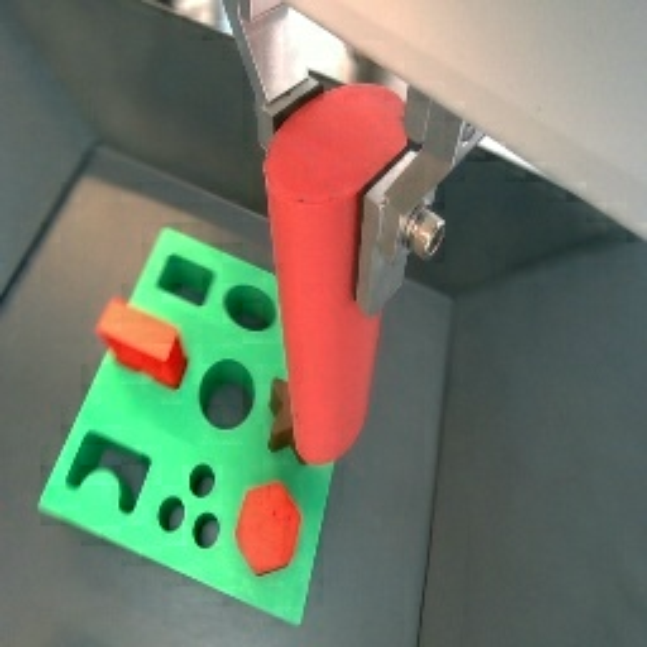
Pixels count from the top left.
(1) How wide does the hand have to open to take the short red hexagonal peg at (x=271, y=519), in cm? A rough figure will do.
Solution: 4 cm
